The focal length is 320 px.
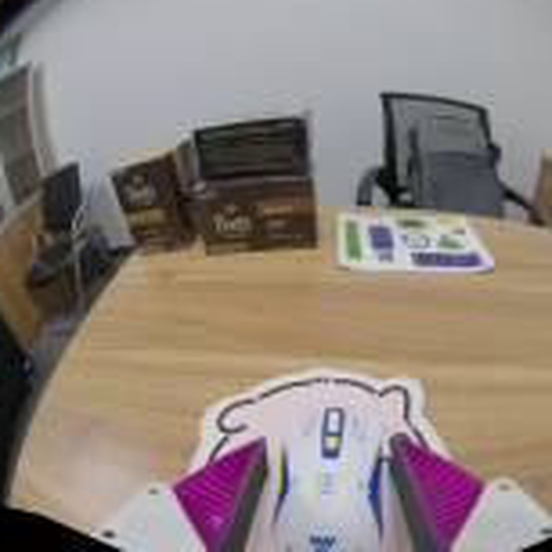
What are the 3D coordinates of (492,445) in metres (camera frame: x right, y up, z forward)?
(0.160, -0.124, 0.170)

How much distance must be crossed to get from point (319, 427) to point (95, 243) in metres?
2.124

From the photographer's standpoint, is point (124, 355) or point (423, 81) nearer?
point (124, 355)

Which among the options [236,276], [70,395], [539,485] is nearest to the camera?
[539,485]

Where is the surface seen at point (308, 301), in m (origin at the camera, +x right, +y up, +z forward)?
(0.034, -0.026, 0.331)

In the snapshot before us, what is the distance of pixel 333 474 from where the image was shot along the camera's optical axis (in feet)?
0.467

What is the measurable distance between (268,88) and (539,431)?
158.4 cm

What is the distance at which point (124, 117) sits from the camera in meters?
1.507

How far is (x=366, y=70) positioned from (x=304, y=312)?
1.367m

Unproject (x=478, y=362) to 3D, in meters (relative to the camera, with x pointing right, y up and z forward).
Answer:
(0.179, -0.073, 0.233)

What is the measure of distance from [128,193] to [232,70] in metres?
1.265

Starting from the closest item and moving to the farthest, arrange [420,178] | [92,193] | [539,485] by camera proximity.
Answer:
[539,485]
[420,178]
[92,193]

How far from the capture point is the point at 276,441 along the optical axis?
20.8 cm

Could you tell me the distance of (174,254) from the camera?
45.6 centimetres

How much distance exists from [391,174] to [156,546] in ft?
3.866

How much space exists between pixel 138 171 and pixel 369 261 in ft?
1.075

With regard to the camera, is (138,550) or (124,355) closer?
(138,550)

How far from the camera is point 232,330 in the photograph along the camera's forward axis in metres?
0.313

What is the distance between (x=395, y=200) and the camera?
3.697ft

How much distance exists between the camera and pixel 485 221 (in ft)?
1.407

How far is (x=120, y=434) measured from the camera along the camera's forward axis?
0.756ft

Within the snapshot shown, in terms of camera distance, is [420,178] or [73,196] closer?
[420,178]

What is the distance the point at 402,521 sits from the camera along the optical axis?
14.1 cm
